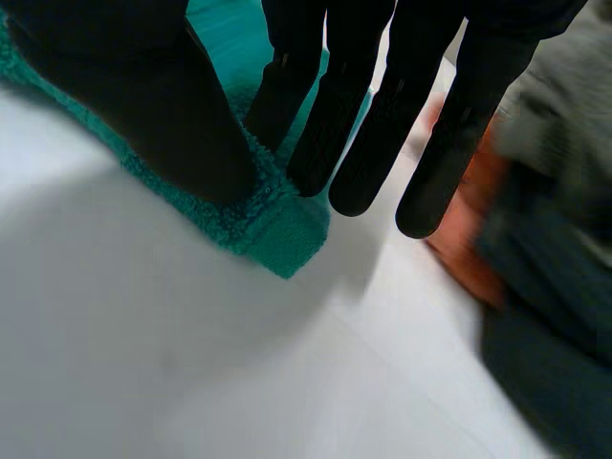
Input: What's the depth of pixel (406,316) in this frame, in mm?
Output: about 162 millimetres
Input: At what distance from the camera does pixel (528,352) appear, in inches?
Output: about 6.3 inches
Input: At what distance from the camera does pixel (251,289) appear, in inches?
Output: about 5.0 inches
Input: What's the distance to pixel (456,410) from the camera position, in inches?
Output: about 5.7 inches
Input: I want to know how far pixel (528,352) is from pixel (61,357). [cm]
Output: about 17.1 centimetres
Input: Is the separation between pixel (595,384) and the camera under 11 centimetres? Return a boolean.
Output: false
